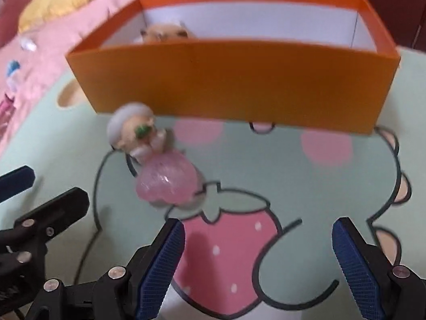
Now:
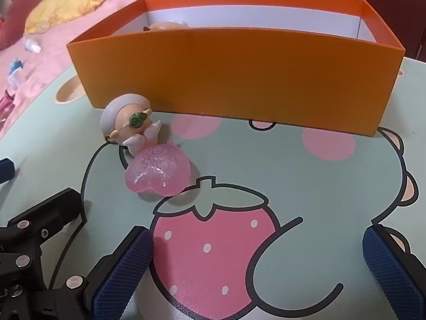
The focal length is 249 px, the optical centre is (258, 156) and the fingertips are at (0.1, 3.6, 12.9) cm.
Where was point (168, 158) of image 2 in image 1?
[175, 167]
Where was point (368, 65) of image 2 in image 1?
[365, 73]
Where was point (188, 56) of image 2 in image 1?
[187, 68]
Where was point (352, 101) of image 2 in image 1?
[348, 106]
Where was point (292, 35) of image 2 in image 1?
[290, 46]
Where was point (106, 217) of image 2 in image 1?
[123, 223]
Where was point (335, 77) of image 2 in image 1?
[332, 85]
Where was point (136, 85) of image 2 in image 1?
[137, 92]
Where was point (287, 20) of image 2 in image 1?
[284, 17]
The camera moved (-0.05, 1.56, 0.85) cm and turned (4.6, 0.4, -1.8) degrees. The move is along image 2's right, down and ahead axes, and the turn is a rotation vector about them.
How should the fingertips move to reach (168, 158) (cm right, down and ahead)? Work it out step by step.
Match in image 1: (175, 167)
Lens distortion: small
Corrected for the turn = (175, 167) rotated by (-4.6, -0.4, 1.8) degrees = (172, 185)
Parallax in y = 185 - 158 = 27 px
Pixels from centre = 185 - 156 = 29 px
Depth = (focal length * move down - pixels from centre * move ahead) / parallax = (249 * 1.56 - 29 * 0.85) / 27 = (388.44 - 24.65) / 27 = 363.79 / 27 = 13.5 cm
Right of the camera ≈ -5.1 cm
Down from the camera ≈ 0.1 cm
From the fingertips = (right, down, depth) - fingertips = (-5.1, 0.1, 13.5) - (0.1, 3.6, 12.9) = (-5.2, -3.5, 0.6) cm
Between the fingers? no
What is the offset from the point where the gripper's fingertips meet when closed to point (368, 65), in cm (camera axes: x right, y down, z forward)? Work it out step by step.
Match in image 1: (365, 73)
Lens distortion: too large to triangulate
Depth by eye ≈ 12.5 cm
Right of the camera ≈ 6.3 cm
Down from the camera ≈ -5.2 cm
From the fingertips = (right, down, depth) - fingertips = (6.3, -5.2, 12.5) - (0.1, 3.6, 12.9) = (6.2, -8.8, -0.4) cm
Between the fingers? no
